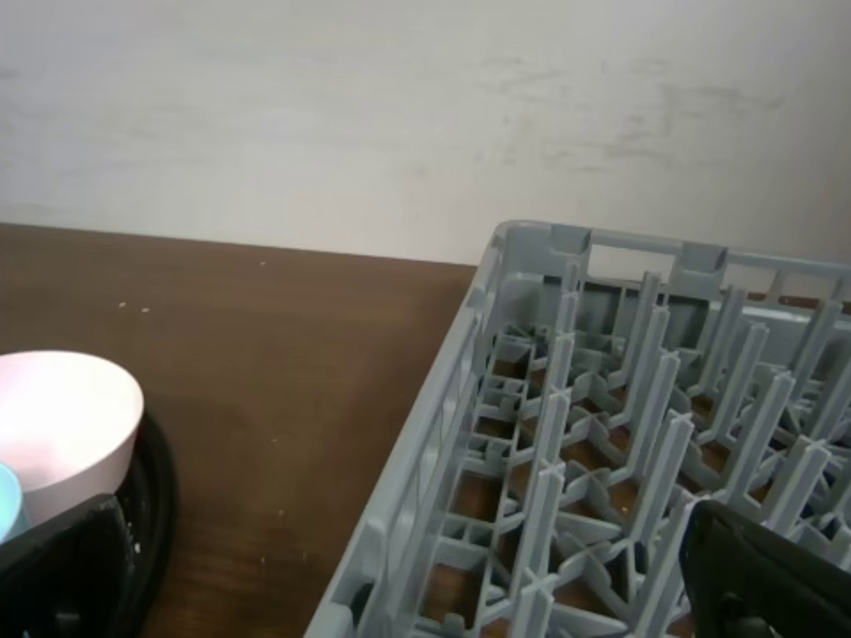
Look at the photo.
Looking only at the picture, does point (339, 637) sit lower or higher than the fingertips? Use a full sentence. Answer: Point (339, 637) is lower in the picture.
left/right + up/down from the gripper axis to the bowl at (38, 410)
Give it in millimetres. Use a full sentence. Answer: In the tool frame, pointing the fingers straight at the bowl at (38, 410) calls for a shift of 217 millimeters to the left and 122 millimeters down.
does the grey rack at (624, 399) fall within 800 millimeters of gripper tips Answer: yes
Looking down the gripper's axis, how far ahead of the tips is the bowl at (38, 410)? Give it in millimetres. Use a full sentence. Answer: The forward distance from the fingertips along the gripper's pointing direction to the bowl at (38, 410) is 215 millimeters.
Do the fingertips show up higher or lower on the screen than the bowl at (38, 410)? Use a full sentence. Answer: The fingertips are lower in the shot.
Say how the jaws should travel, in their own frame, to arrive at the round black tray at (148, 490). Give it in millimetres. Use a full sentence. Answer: In the tool frame, the offset from the fingertips to the round black tray at (148, 490) is 132 millimeters to the left, 137 millimeters down and 164 millimeters forward.
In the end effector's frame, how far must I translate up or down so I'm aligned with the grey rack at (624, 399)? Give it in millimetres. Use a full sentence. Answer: The up/down move of the end effector in its own frame that lines it up with the grey rack at (624, 399) is 138 millimeters down.
